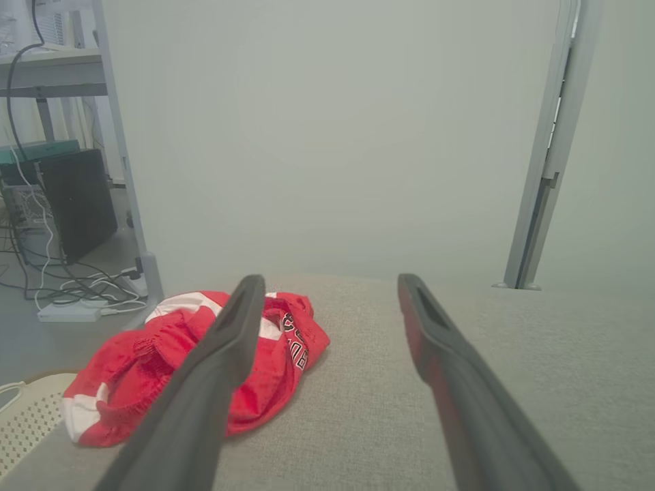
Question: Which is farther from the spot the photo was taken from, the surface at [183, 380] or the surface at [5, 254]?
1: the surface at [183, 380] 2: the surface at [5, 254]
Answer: 2: the surface at [5, 254]

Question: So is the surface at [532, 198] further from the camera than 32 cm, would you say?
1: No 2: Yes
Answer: 2: Yes

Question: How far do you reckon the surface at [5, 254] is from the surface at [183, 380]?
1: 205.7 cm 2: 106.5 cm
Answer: 1: 205.7 cm

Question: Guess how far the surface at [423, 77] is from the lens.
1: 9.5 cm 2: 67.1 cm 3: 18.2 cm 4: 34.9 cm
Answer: 2: 67.1 cm

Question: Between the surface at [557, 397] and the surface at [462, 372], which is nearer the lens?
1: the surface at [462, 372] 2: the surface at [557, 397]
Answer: 1: the surface at [462, 372]

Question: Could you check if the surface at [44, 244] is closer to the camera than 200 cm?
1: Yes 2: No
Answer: 1: Yes

